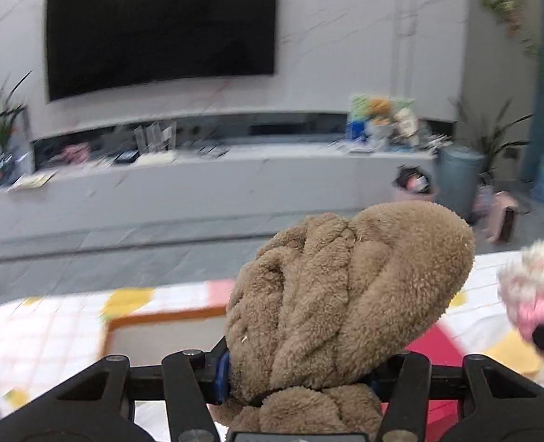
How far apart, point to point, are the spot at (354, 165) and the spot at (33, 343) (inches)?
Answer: about 61.4 inches
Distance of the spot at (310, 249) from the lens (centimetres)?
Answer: about 12.0 centimetres
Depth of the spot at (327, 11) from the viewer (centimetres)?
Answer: about 156.0 centimetres
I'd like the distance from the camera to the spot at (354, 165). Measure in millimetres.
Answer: about 1685 millimetres
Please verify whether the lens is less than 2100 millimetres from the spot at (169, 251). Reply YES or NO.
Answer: YES
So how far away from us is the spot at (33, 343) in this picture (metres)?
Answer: about 0.403 metres
